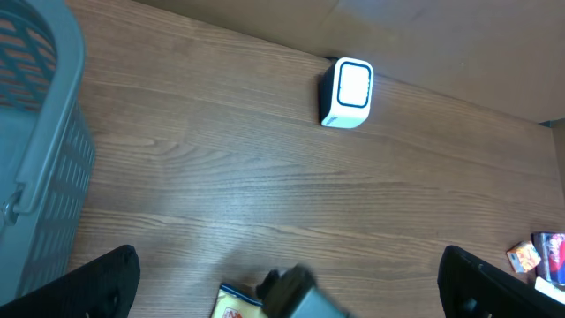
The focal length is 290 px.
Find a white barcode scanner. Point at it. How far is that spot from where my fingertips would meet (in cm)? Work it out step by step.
Where the fingertips would meet: pixel (281, 261), depth ~ 9.5 cm
White barcode scanner: pixel (346, 83), depth ~ 55.4 cm
Ahead = object depth - fingertip depth = 55.4 - 9.5 = 45.9 cm
Right of the fingertips ~ 12.2 cm
Down from the fingertips ~ -18.1 cm
Distance = sqrt(ahead**2 + right**2 + down**2) = sqrt(45.9**2 + 12.2**2 + (-18.1)**2) = 50.8 cm
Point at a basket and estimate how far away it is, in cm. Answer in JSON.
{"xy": [46, 138], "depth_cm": 20.1}
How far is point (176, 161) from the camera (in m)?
0.485
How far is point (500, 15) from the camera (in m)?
0.507
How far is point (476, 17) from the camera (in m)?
0.515
